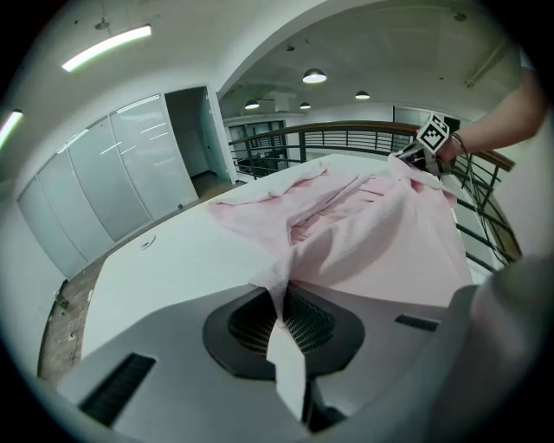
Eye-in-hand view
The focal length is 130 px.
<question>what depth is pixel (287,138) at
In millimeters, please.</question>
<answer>Close to 6773mm.</answer>
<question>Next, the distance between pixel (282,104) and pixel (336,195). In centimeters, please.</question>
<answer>I get 581.1cm.</answer>
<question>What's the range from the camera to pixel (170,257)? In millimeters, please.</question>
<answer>Roughly 196mm.</answer>
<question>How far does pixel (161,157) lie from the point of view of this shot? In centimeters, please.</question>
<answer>The depth is 186.4cm.</answer>
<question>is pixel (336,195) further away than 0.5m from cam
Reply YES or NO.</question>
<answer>NO.</answer>
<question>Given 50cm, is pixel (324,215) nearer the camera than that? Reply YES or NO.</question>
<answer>YES.</answer>
